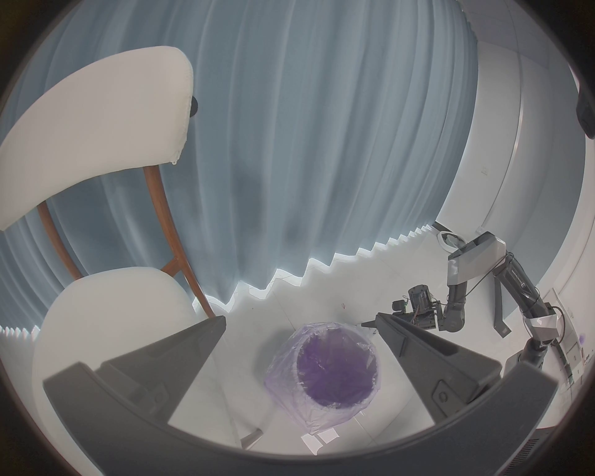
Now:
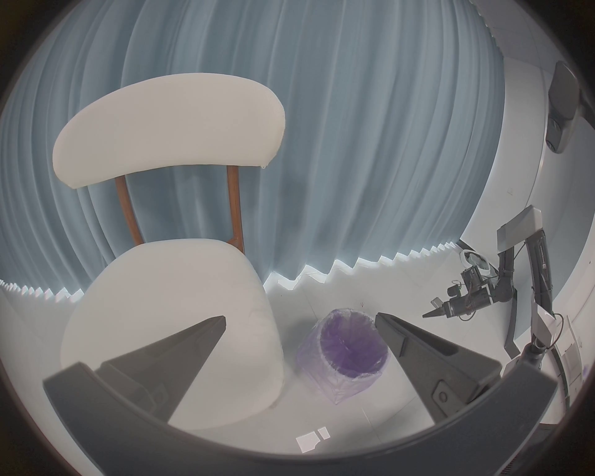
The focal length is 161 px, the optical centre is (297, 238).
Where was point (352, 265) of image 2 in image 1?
[329, 262]
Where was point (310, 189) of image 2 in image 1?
[267, 183]
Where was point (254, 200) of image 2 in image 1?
[197, 205]
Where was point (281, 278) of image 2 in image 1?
[250, 287]
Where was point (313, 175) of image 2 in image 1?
[268, 165]
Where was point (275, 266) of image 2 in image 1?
[241, 275]
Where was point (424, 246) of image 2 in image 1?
[401, 232]
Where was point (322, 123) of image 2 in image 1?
[273, 98]
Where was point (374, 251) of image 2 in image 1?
[351, 244]
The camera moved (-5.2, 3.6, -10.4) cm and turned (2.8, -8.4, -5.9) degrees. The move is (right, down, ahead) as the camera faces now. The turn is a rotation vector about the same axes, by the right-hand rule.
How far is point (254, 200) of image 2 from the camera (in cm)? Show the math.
Match in image 1: (197, 205)
Lens distortion: too large to triangulate
Depth by eye ≈ 51.3 cm
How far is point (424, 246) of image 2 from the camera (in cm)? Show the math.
Match in image 1: (401, 232)
Lens distortion: too large to triangulate
Depth by eye ≈ 123.8 cm
